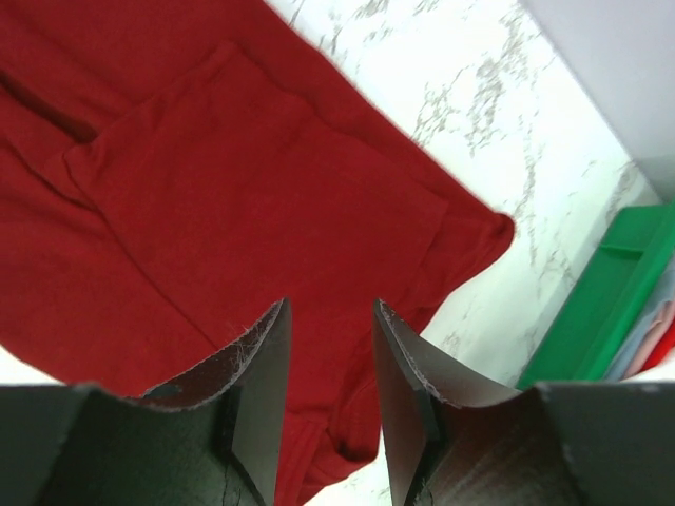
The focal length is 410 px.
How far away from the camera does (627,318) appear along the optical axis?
28.5cm

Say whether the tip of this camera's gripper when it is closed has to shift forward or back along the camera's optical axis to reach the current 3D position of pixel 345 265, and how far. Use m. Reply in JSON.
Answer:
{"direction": "forward", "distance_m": 0.118}

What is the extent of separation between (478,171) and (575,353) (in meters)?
0.156

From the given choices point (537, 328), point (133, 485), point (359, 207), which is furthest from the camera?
point (537, 328)

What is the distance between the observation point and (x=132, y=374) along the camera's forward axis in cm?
23.7

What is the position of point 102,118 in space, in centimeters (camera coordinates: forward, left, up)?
(21.4, 12.2, 7.1)

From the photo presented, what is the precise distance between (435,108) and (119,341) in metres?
0.250

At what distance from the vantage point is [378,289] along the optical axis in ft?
0.900

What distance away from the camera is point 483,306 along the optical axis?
0.322m

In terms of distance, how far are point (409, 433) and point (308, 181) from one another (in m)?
0.196

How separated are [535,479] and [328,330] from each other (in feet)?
0.781

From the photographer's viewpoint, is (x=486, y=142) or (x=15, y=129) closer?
(x=15, y=129)

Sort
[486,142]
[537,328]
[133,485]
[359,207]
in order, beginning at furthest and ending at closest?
[537,328], [486,142], [359,207], [133,485]

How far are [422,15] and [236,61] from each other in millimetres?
132

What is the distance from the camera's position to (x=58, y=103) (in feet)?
0.676

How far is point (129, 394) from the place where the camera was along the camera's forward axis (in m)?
0.238

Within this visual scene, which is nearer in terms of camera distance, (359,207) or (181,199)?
(181,199)

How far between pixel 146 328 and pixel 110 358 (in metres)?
0.026

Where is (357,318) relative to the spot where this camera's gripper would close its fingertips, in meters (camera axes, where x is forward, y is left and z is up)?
(0.126, -0.016, -0.022)

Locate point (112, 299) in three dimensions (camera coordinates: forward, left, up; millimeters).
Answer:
(227, 124, -25)

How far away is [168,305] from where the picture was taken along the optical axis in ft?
0.780

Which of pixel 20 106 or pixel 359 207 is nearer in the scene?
pixel 20 106

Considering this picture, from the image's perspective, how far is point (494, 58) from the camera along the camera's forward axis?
29.5cm

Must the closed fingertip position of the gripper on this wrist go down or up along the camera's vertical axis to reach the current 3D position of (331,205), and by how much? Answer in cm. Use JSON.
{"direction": "up", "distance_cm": 5.1}

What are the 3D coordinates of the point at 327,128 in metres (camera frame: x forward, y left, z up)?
(0.255, 0.005, 0.078)

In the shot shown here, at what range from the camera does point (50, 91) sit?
20.4 cm

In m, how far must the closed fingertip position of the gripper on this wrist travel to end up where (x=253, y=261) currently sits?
0.112
